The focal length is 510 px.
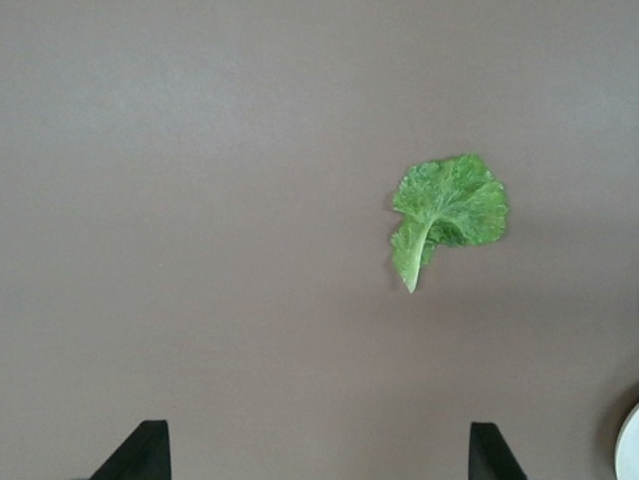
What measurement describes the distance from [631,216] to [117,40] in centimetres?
63.8

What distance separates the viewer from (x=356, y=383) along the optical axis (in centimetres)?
64.9

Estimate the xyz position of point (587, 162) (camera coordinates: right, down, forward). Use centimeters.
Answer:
(31.9, -9.2, 59.0)

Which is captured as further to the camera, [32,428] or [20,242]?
[32,428]

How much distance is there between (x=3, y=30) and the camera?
599 millimetres

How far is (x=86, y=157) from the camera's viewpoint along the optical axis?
0.618 metres

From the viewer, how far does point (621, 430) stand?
62.6 cm

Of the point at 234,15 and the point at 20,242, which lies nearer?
the point at 234,15

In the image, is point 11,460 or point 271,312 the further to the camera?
point 11,460

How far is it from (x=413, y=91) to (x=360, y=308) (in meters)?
0.266

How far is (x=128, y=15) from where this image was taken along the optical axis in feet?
1.934

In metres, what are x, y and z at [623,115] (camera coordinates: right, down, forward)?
(0.357, -0.147, 0.578)

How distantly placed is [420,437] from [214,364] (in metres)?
0.285

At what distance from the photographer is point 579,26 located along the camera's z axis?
1.858 ft

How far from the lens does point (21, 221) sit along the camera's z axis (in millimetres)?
634

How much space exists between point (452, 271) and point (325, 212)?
173mm

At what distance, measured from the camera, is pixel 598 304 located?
61.7 centimetres
